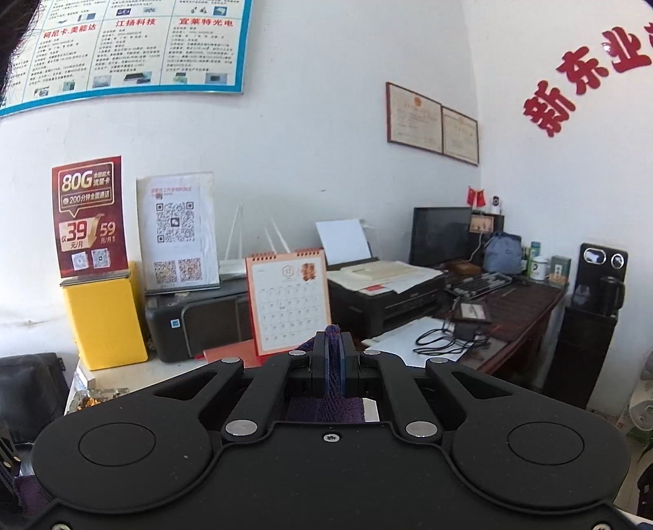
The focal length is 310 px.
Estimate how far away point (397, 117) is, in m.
1.320
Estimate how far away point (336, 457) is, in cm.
4.9
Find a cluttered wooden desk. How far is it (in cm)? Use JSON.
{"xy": [509, 306], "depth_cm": 107.4}
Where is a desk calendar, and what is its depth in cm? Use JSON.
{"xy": [288, 299], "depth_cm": 63.3}
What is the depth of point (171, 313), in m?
0.652
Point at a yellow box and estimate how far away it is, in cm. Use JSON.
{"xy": [102, 322], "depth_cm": 60.2}
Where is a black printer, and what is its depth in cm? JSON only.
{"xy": [195, 322], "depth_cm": 68.4}
